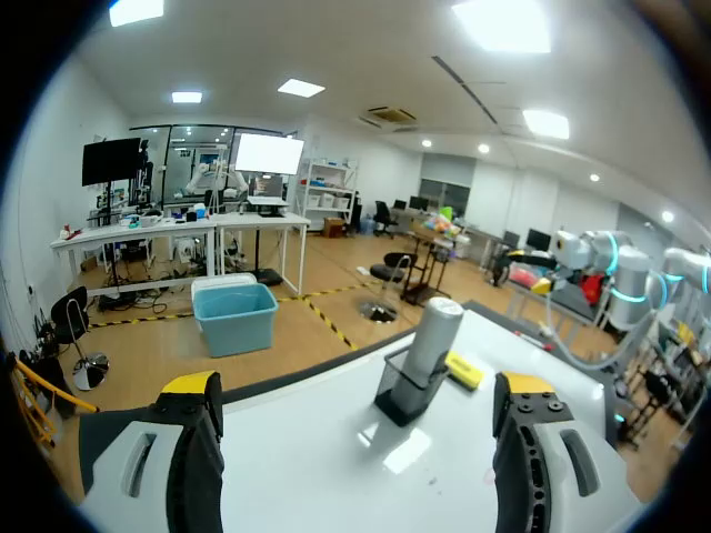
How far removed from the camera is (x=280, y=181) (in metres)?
2.085

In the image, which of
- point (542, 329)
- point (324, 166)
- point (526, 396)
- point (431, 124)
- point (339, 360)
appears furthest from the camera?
point (324, 166)

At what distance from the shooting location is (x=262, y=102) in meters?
3.229

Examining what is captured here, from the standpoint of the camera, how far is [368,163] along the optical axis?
5.079m

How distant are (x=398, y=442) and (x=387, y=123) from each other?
5030 mm

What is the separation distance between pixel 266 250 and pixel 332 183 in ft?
7.760

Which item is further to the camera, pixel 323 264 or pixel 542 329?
pixel 323 264

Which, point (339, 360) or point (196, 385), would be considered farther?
point (339, 360)

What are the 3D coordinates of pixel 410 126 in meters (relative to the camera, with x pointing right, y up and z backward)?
(0.973, 2.931, -3.902)

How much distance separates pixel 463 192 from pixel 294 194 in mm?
3767

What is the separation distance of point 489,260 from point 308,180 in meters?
4.074

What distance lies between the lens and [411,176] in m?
5.924

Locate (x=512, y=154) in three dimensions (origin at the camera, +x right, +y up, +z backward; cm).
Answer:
(285.7, 226.0, -333.5)

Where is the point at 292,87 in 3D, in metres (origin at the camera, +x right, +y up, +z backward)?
(-1.025, 2.818, -2.590)

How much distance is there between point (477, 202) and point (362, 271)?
129.40 inches

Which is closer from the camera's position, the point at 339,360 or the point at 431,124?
the point at 339,360

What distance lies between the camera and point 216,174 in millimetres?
2168

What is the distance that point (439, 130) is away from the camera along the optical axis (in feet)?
11.869

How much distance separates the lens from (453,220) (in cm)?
507.5

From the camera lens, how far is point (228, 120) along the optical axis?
385.3 cm

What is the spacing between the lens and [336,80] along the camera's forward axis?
236.3 cm

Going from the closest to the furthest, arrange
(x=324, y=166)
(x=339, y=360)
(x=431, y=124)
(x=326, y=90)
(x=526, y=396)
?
1. (x=526, y=396)
2. (x=339, y=360)
3. (x=326, y=90)
4. (x=431, y=124)
5. (x=324, y=166)

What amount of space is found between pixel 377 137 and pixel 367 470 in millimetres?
5855
